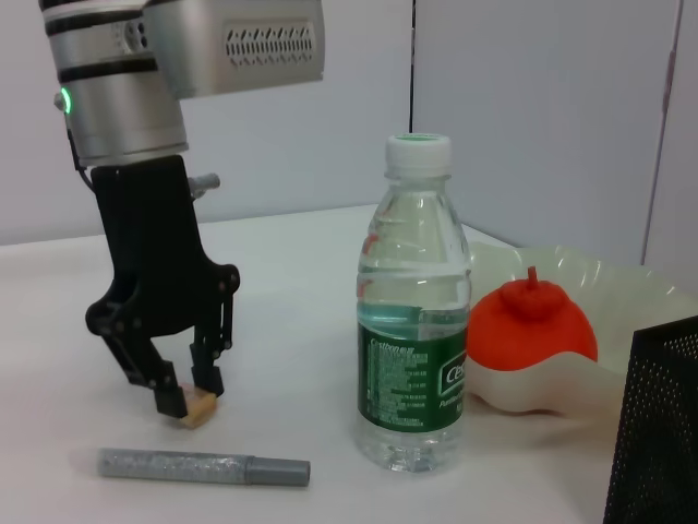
width of the bottle:
5.6 cm
larger camera distance the tan eraser or the bottle:
the tan eraser
length (the bottle):
17.6 cm
